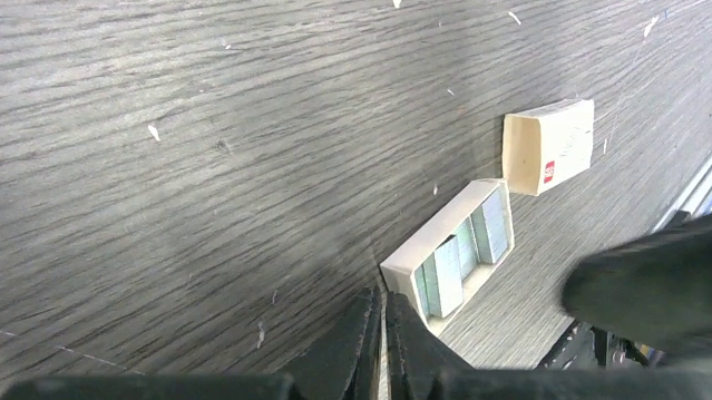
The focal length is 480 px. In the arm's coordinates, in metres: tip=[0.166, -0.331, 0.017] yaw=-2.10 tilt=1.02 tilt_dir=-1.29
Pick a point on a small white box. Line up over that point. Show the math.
Small white box: pixel (401, 264)
Going straight down, the gripper lands at: (381, 302)
Gap right in the image ~ 0.007 m
Gap up in the image ~ 0.012 m
Image right, in the arm's axes = (cos(yaw), sin(yaw)) = (cos(-2.10), sin(-2.10)) = (-0.505, -0.863)
Image up, in the arm's axes = (-sin(yaw), cos(yaw)) = (0.863, -0.505)
Move = gap right * image right + gap up * image up = 0.007 * (-0.505, -0.863) + 0.012 * (0.863, -0.505) = (0.007, -0.012) m
Target = tip + move = (0.166, -0.331) + (0.007, -0.012) = (0.173, -0.343) m
Length of the move = sqrt(0.007**2 + (-0.012)**2) = 0.014 m
Lined up to begin with (within 0.02 m)? 0.014 < 0.02, so yes
